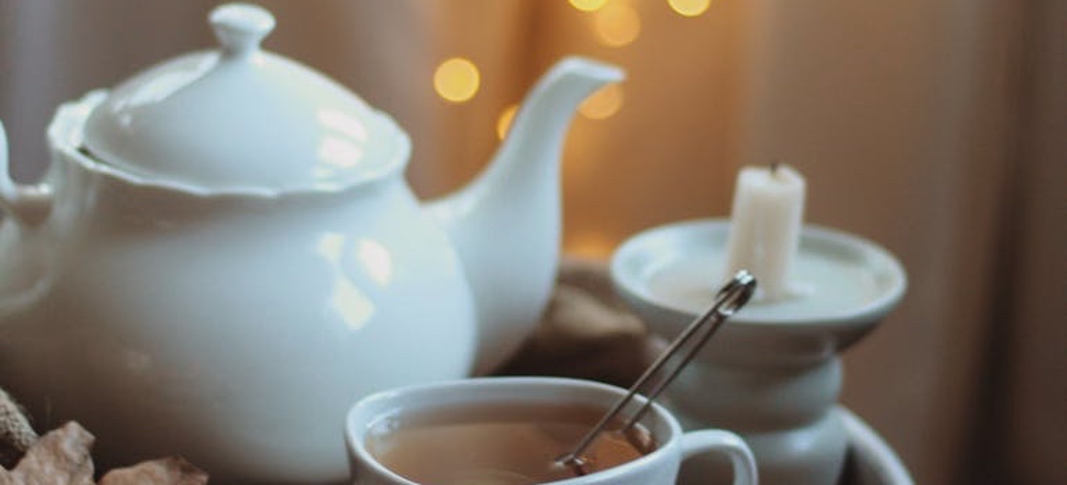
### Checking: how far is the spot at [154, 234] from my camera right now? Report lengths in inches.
23.5 inches

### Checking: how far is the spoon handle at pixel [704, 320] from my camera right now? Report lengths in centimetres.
57.6 centimetres

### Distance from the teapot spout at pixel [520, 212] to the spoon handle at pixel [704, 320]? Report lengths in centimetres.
11.1 centimetres

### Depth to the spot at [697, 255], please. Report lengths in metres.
0.696 metres

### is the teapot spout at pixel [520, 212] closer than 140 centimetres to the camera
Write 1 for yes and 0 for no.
1

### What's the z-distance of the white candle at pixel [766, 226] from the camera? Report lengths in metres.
0.648 metres

